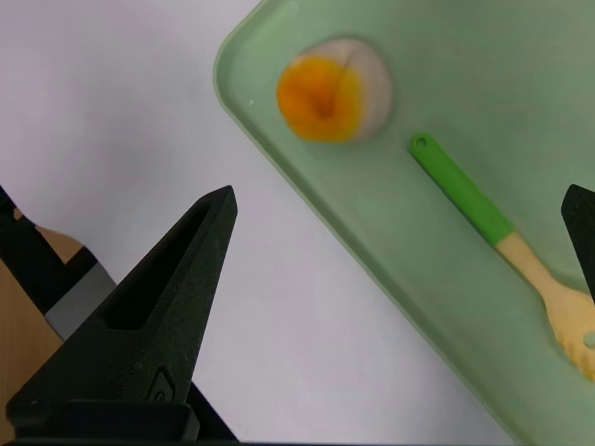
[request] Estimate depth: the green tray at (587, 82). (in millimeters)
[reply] About 242 mm.
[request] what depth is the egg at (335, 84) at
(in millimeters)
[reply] It's 228 mm away.
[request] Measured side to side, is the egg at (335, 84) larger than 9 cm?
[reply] no
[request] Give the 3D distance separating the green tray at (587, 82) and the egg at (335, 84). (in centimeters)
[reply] Around 14.3 cm.
